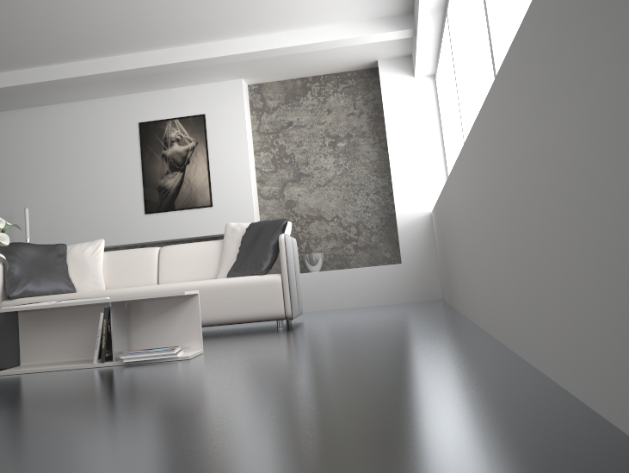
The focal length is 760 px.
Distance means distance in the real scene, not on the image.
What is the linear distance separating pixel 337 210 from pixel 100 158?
2637 mm

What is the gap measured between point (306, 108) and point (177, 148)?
4.79 feet

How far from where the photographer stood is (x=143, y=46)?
21.5 feet

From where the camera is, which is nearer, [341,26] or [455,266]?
[455,266]

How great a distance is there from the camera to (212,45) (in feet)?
21.8

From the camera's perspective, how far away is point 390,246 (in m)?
7.99

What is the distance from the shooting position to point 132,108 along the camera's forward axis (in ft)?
26.5

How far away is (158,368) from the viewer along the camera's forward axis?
3.31 meters

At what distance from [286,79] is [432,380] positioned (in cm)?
637

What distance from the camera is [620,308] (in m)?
1.29

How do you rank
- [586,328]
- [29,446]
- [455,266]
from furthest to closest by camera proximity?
[455,266] > [29,446] > [586,328]

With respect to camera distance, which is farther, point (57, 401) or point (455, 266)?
point (455, 266)

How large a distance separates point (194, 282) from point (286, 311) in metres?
0.69

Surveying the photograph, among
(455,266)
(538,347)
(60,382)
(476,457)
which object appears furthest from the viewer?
(455,266)

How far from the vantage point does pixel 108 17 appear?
578cm

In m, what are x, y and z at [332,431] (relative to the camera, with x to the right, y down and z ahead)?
(0.04, 0.40, 1.62)

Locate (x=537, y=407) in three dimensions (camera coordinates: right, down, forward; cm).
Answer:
(48, 36, 169)

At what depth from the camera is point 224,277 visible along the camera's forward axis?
590 cm

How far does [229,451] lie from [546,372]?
3.23 ft

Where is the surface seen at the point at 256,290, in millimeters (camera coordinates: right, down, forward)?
(-412, 381, 5424)

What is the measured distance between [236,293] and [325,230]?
2761mm

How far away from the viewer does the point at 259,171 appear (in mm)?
8181

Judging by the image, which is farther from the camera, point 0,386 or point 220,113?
point 220,113
